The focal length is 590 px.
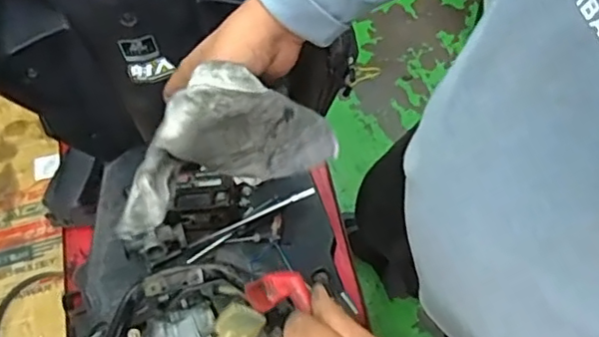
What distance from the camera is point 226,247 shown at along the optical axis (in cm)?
102.2

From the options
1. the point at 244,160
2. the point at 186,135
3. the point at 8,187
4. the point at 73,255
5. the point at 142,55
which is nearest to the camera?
the point at 186,135

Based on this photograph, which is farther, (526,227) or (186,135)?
(186,135)

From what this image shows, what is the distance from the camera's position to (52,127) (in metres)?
0.997

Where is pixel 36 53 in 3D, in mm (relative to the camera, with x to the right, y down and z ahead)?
(-372, -164, 872)

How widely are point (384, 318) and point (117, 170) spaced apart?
665 millimetres

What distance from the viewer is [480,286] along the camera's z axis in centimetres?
31.9

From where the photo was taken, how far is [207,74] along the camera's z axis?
0.471 metres

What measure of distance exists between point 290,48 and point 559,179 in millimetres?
303

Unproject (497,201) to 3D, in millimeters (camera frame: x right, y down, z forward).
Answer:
(97, 16, 285)

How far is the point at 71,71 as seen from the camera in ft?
3.067

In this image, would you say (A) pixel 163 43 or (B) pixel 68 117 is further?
(B) pixel 68 117

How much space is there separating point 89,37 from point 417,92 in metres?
0.944

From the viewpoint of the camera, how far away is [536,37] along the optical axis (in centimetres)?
23.8

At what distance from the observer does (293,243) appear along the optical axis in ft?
3.299

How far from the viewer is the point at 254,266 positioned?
99.2cm

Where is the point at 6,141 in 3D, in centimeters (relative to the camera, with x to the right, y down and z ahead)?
(-77.4, -7.4, 164.0)

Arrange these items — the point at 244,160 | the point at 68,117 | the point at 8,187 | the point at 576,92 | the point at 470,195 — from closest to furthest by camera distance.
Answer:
the point at 576,92, the point at 470,195, the point at 244,160, the point at 68,117, the point at 8,187

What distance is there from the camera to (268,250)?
100.4cm

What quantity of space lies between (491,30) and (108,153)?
96.8 centimetres

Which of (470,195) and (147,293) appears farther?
(147,293)

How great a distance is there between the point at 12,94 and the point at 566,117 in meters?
0.837

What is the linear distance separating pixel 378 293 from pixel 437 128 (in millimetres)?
1082
